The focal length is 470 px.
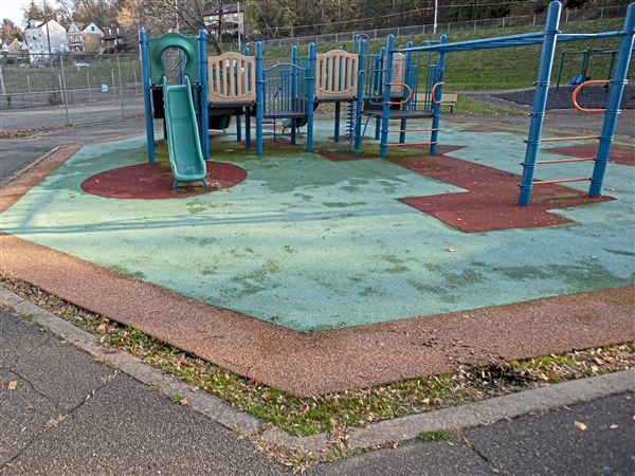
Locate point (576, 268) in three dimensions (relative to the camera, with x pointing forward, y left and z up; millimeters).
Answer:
(4512, -2470, -288)

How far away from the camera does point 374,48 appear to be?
44781mm

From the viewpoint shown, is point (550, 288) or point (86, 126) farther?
point (86, 126)

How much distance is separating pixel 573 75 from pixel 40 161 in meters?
30.9

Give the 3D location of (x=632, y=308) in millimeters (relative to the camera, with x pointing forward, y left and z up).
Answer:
(3730, -2485, -555)

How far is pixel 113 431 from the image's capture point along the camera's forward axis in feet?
7.98

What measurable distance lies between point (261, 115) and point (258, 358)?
7941mm

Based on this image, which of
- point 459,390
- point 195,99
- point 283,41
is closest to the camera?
point 459,390

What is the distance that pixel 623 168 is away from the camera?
898 cm

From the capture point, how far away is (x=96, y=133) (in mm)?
15055

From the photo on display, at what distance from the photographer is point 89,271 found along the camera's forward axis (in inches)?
176

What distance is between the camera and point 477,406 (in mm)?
2598

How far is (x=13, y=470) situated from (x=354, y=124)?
34.5 feet

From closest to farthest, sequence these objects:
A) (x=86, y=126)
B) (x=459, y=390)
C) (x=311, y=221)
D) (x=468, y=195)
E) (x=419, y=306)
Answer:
(x=459, y=390) → (x=419, y=306) → (x=311, y=221) → (x=468, y=195) → (x=86, y=126)

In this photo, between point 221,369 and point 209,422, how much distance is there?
19.5 inches

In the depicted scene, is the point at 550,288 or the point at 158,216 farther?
the point at 158,216

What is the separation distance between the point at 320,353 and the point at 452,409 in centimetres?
91

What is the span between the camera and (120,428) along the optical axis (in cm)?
245

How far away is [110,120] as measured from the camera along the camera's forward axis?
18781 mm

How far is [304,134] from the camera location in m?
13.9

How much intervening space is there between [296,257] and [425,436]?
265cm

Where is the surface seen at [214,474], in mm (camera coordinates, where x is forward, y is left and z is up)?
(2162, 472, -1082)

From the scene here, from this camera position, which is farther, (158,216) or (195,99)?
(195,99)
